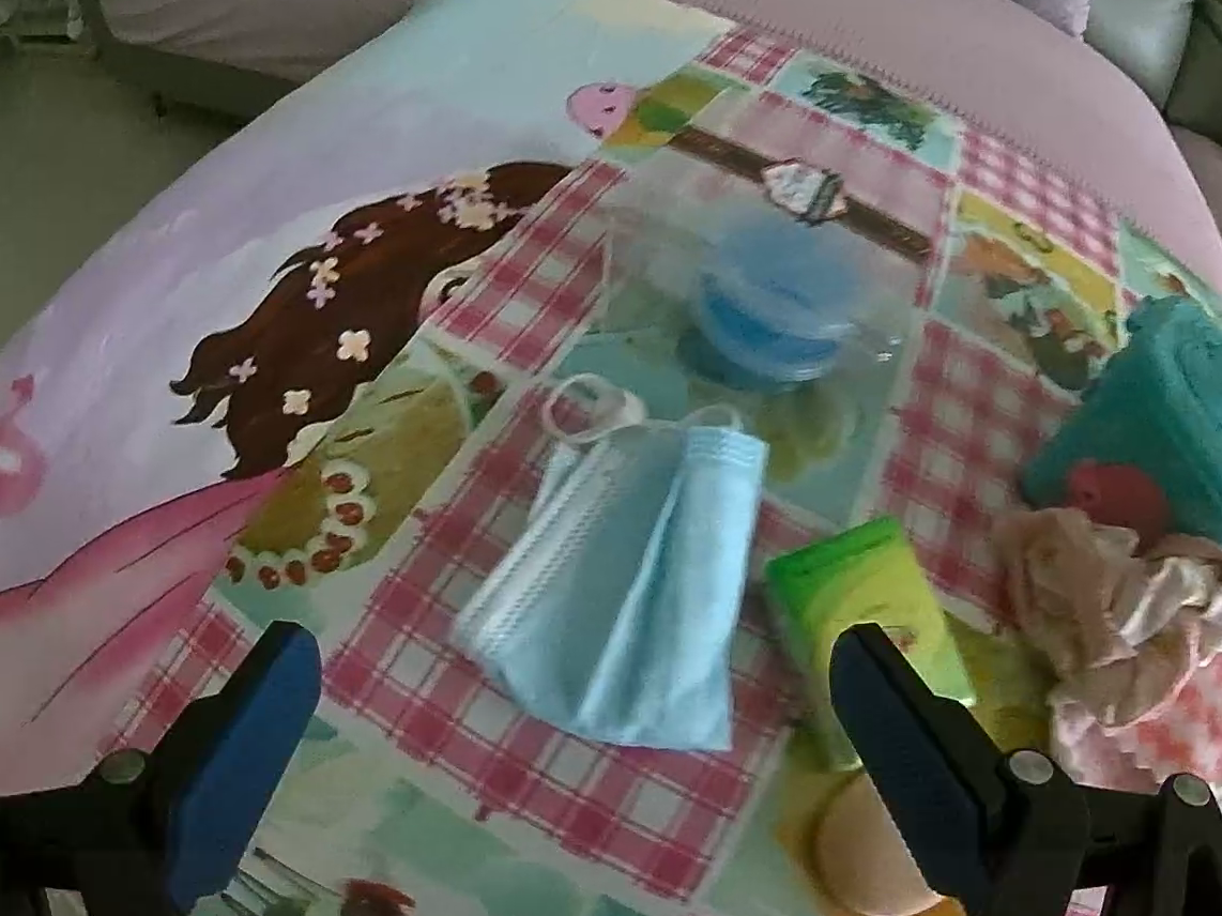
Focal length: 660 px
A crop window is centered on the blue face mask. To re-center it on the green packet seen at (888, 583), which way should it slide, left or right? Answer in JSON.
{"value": "right"}

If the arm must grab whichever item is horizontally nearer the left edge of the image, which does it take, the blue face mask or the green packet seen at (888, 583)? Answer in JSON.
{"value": "the blue face mask"}

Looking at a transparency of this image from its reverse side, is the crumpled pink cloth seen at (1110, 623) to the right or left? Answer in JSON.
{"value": "left"}

